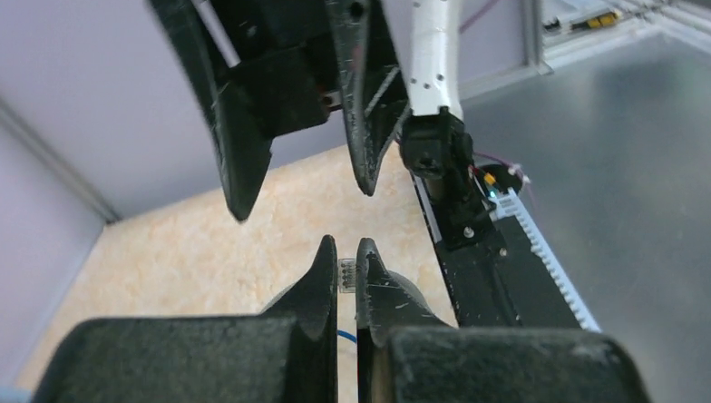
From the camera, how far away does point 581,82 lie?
0.69 meters

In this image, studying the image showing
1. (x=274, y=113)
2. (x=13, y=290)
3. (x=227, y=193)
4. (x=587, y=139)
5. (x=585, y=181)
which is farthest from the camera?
(x=13, y=290)

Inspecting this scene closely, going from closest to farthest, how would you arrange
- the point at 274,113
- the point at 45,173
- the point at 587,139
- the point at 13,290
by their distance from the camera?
1. the point at 274,113
2. the point at 587,139
3. the point at 13,290
4. the point at 45,173

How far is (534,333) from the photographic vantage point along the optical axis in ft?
0.11

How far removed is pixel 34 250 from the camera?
753mm

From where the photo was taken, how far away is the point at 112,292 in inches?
27.96

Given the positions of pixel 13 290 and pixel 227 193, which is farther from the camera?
pixel 13 290

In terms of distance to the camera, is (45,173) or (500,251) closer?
(500,251)

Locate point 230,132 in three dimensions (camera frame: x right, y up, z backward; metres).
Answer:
(-0.064, 0.035, -0.199)

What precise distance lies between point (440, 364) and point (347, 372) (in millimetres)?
456

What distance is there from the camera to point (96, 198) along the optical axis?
0.91 meters

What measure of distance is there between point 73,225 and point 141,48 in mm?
432

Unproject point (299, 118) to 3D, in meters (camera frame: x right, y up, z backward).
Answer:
(-0.034, 0.050, -0.237)

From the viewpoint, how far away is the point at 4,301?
2.216 ft

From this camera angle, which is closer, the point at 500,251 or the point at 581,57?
the point at 500,251

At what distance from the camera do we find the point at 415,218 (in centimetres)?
59.1

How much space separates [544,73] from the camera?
2.445 ft

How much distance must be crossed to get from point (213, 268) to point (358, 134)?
0.57 metres

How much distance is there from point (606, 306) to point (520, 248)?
0.364 ft

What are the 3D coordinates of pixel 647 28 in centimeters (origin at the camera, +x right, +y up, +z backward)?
(55.2, 32.6, -73.4)

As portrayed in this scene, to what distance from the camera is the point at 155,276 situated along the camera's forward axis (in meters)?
0.70

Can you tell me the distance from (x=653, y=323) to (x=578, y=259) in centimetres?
9.6

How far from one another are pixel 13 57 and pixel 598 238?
99.8 centimetres
